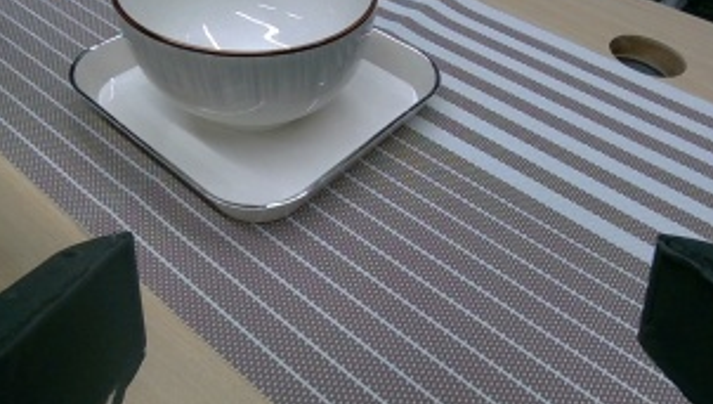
Estimate the distance from the camera to point (194, 93). Report lengths in inches. A rough figure will do.
8 inches, roughly.
How far from point (173, 124) is point (97, 53) (inches)? A rough figure will do.
The distance is about 2 inches.
Let me know the depth of point (685, 249). Report lengths in inches. A rough figure will do.
It's roughly 3 inches from the lens.
Depth of point (173, 124) from the viewer (inches)? A rough figure will do.
Estimated at 10 inches.
What's the depth of point (397, 83) in this frame (inches)? A rough figure will do.
It's 12 inches away.
Relative to the camera, is point (270, 263) nearer than point (97, 53)?
Yes.
Let me know the depth of point (589, 187). Report lengths in inches. A rough figure will do.
About 10 inches.
In the actual world, point (194, 93) is how far from point (589, 187) (inches)? A rough figure will do.
It comes to 8 inches.
